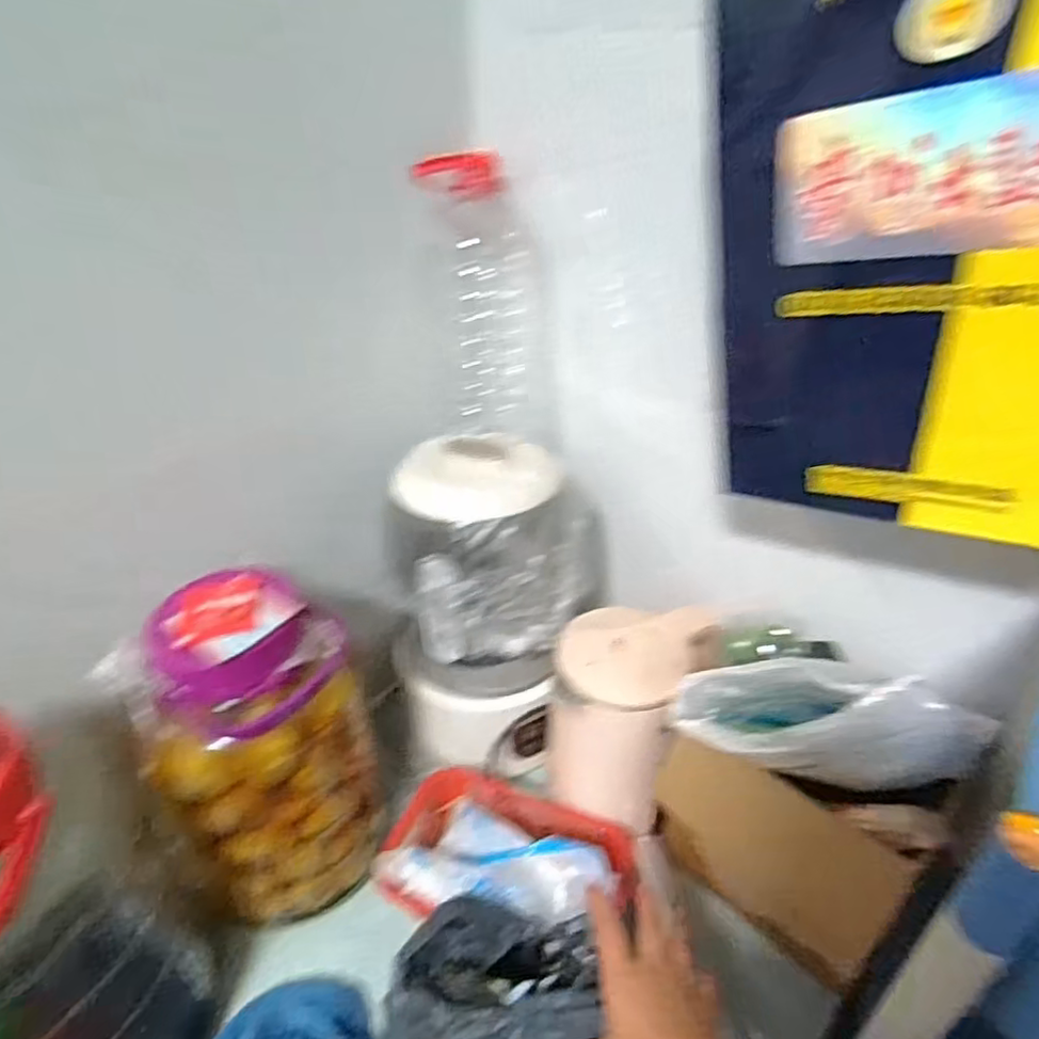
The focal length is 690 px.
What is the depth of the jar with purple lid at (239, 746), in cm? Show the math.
Endpoints: (189, 582), (336, 902)
Actual size: about 32.4 cm
Apparent size = sqrt((336 - 189)^2 + (902 - 582)^2) = 352 px
Depth = focal length * actual size / apparent size = 690 * 32.4 / 352 = 63.5 cm
